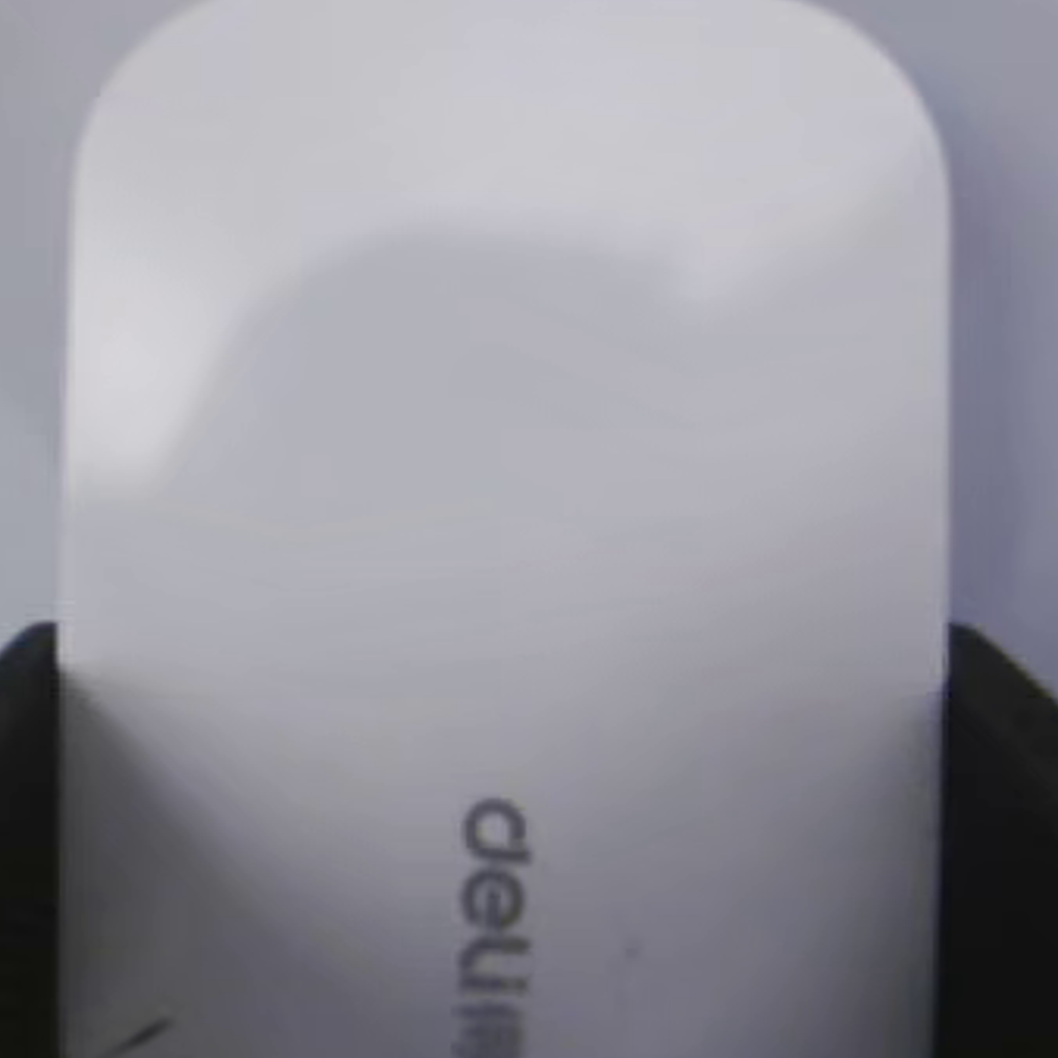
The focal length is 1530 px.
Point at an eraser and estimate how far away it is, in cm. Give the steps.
Pixel: (505, 480)
Edge pixels: (61, 587), (947, 602)
Size in the image = √((947 - 61)² + (602 - 587)²) = 886 px
Real size ≈ 6.0 cm
Distance = focal length × real size / size in the image = 1530 × 6.0 / 886 = 10.4 cm
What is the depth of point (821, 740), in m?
0.104
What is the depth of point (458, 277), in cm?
10.4
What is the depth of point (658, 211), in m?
0.105
